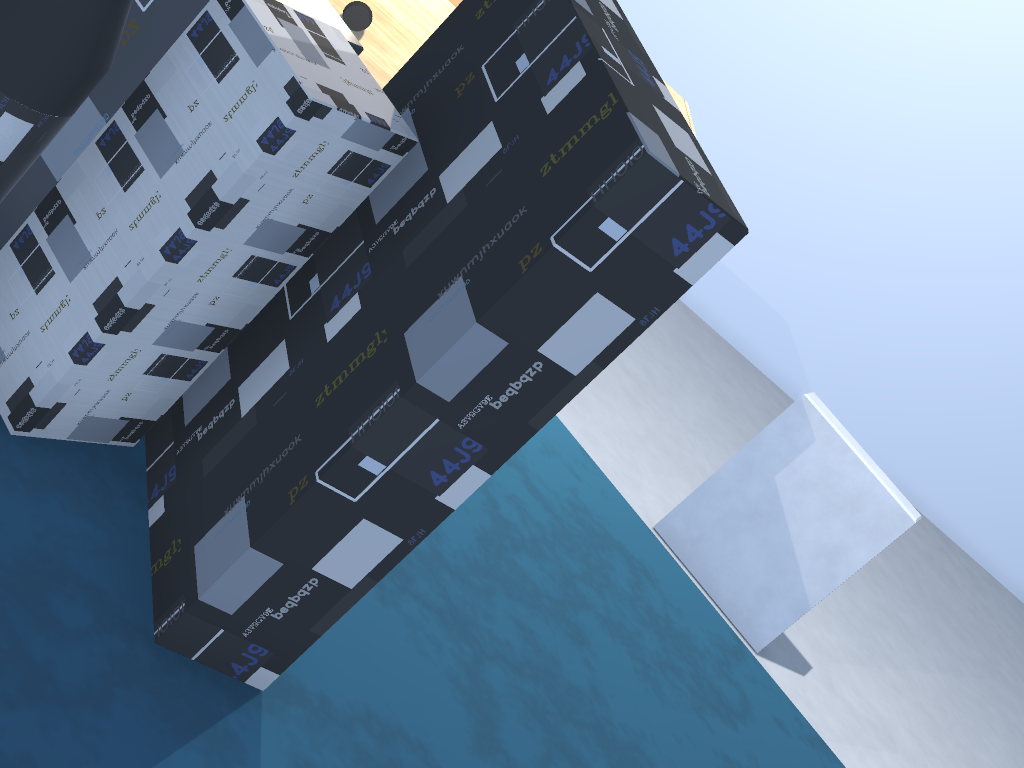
Q: How far apart, point to point, are the surface at [309, 343] and the box located at [429, 327]? Tell me briefly.
A: Somewhere around 8.3 cm.
Q: Can you estimate how far the surface at [371, 557] is from the surface at [567, 420]? Tell me briefly.
A: Looks like 232.1 cm.
Q: Who's farther from the camera here, the surface at [618, 135] or the surface at [990, 554]? Tell me briefly.
A: The surface at [990, 554] is further away.
Q: How far off is the surface at [567, 420] from whoever took this picture? Tell me briefly.
A: It's roughly 296.5 cm from the lens.
